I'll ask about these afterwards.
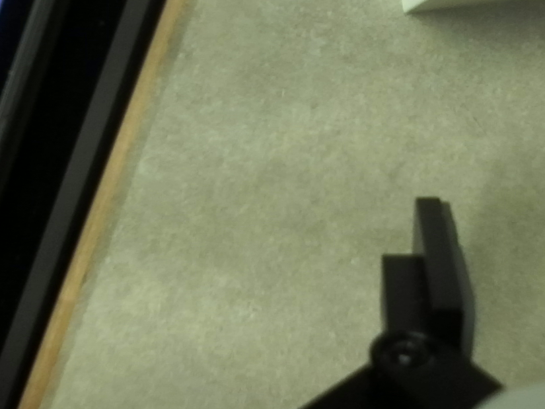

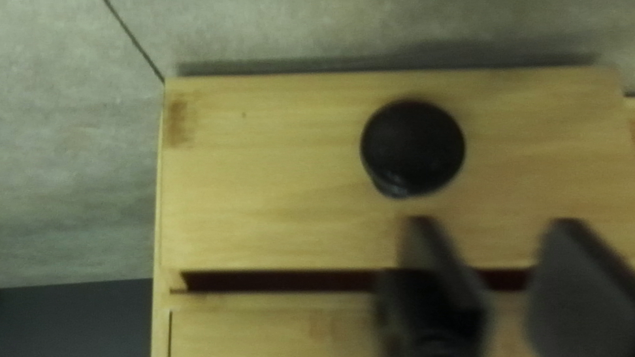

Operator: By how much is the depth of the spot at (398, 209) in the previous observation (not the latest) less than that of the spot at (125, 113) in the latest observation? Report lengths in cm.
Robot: 6.7
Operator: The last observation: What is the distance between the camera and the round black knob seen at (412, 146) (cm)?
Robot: 23.3
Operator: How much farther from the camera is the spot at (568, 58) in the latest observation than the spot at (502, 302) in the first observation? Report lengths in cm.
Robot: 4.4
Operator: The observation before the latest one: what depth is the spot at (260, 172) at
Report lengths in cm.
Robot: 21.6
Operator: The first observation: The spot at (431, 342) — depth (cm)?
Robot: 10.7
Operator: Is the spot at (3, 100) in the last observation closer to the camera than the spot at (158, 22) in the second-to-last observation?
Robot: No.
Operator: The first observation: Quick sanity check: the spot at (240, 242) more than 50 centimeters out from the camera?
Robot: No.
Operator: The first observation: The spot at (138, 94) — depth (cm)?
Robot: 21.2
